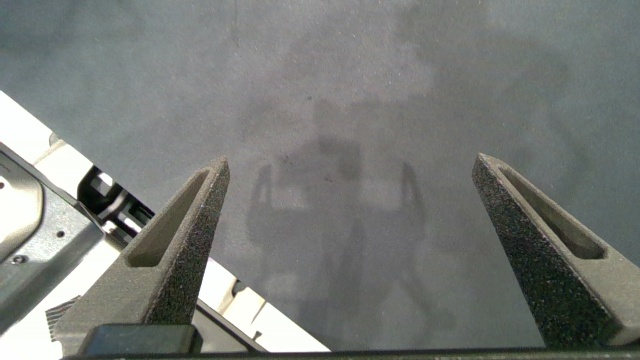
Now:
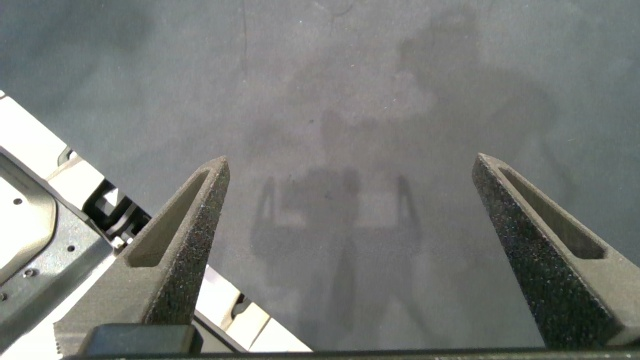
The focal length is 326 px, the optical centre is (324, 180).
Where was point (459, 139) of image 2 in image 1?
[469, 116]
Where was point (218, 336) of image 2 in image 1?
[217, 321]
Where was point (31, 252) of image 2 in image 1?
[19, 238]
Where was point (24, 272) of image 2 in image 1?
[12, 259]
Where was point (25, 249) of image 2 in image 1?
[13, 235]
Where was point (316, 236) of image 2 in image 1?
[315, 220]
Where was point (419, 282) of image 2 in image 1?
[423, 267]
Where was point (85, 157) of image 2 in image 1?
[67, 139]
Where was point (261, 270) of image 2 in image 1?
[258, 256]
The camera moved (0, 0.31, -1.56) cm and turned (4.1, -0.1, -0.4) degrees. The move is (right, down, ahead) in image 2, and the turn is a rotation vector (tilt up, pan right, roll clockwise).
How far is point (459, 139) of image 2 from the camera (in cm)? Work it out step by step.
In image 1: (469, 116)
Lens distortion: small
Without the rotation = (469, 116) rotated by (-4.1, 0.1, 0.4) degrees = (468, 141)
Disparity in x = 468 − 459 = 9 px, too small to triangulate
Depth by eye ≈ 24.4 cm
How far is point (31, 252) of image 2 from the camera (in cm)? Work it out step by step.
In image 1: (19, 238)
Lens distortion: small
Without the rotation = (19, 238) rotated by (-4.1, 0.1, 0.4) degrees = (15, 260)
Disparity in x = 15 − 31 = -16 px
Pixels from centre = 15 − 324 = -309 px
Depth = (focal length × move right − pixels from centre × move ahead) ÷ disparity = (326 × 0 − (-309) × (-1.56)) ÷ (-16) = (0 − 482.04) ÷ (-16) = -482.04 ÷ (-16) = 30.1 cm
